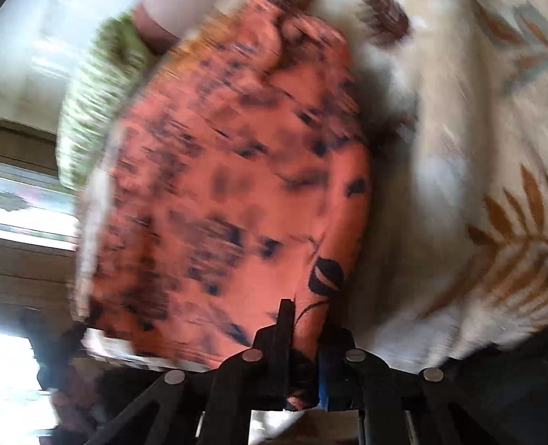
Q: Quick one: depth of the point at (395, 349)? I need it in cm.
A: 11.5 cm
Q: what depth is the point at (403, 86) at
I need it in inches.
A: 4.7 in
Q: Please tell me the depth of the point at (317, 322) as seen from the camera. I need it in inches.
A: 3.6 in
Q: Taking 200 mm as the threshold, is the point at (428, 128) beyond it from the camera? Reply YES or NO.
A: NO
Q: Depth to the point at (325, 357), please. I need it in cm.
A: 7.7 cm
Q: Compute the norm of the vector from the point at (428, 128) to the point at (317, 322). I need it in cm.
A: 10.6 cm
